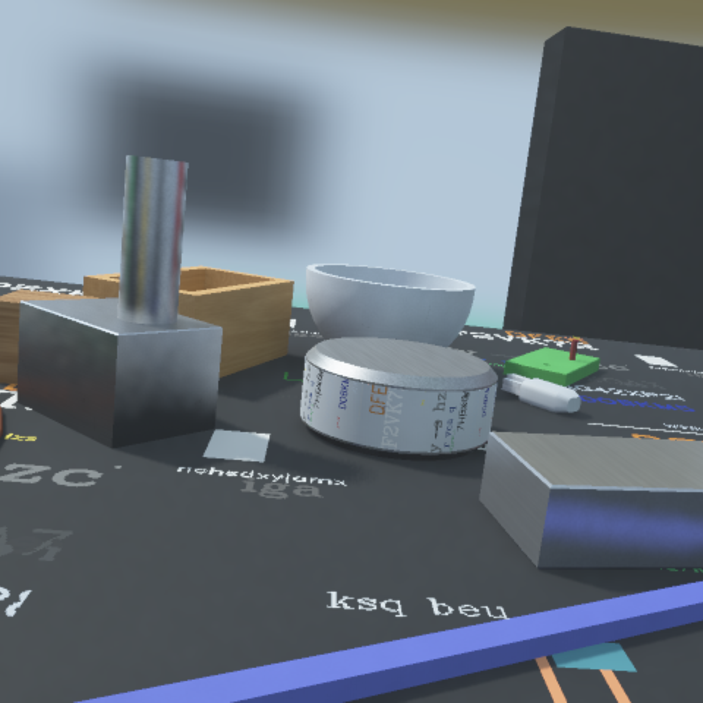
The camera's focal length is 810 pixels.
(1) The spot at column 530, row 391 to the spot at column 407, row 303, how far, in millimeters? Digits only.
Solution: 82
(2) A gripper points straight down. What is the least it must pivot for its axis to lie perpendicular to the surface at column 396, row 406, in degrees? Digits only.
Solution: 90
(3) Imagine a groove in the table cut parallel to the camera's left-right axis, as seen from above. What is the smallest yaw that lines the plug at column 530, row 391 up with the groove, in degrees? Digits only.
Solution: 52
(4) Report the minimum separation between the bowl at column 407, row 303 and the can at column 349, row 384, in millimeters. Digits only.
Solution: 48
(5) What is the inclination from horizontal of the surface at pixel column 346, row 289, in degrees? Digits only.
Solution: 87
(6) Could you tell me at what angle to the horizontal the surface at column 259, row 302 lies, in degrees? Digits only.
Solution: 90
